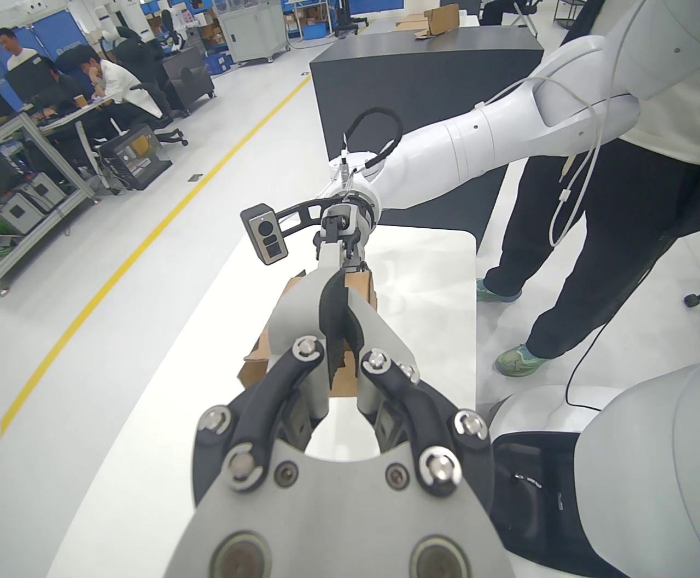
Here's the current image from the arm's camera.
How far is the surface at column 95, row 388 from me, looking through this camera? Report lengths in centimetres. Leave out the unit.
125.8

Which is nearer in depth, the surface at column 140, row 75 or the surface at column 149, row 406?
surface at column 149, row 406

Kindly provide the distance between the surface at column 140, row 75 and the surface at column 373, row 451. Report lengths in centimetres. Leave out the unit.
402.1

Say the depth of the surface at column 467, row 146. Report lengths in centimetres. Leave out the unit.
31.8

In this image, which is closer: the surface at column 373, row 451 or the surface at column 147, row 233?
surface at column 373, row 451

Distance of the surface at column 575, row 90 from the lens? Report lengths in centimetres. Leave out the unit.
26.4

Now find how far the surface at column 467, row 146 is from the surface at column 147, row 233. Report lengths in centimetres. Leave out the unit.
236.6

